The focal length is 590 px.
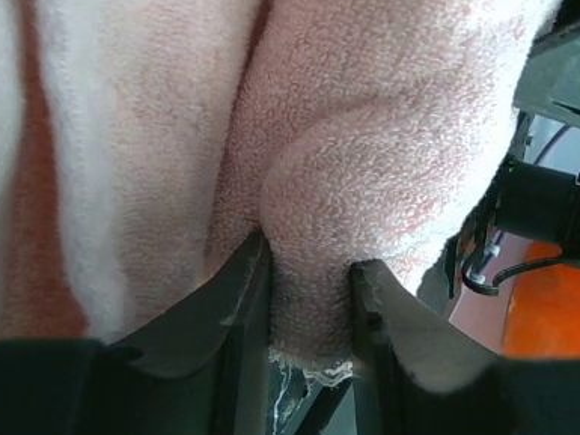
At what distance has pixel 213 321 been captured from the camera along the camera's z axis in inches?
3.52

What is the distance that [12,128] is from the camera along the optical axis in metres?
0.113

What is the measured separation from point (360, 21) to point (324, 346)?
0.074 metres

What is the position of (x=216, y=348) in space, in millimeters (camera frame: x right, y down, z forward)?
(-9, 17, 77)

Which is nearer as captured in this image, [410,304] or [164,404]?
[164,404]

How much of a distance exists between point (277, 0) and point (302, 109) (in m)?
0.027

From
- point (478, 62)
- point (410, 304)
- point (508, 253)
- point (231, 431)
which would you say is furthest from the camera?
point (508, 253)

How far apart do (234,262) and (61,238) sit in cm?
4.2

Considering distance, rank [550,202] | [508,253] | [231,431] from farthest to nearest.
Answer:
[508,253], [550,202], [231,431]

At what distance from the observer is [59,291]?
0.456 ft

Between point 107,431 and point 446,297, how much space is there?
1.498ft

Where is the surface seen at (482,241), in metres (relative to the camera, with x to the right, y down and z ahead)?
(0.163, 0.020, 0.490)

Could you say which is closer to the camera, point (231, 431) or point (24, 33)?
point (231, 431)

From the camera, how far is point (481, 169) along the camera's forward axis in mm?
131

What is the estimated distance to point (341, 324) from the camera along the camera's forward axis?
0.137 meters

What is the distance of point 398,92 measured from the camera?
0.409ft

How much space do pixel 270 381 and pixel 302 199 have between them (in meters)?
0.143

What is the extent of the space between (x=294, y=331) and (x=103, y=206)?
51 millimetres

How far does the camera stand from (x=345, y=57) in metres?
0.126

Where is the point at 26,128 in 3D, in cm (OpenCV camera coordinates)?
(-5.1, -1.7, 11.5)

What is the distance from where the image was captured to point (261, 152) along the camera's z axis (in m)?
0.140

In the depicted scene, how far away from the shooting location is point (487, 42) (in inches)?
4.72

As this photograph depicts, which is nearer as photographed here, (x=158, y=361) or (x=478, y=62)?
(x=158, y=361)
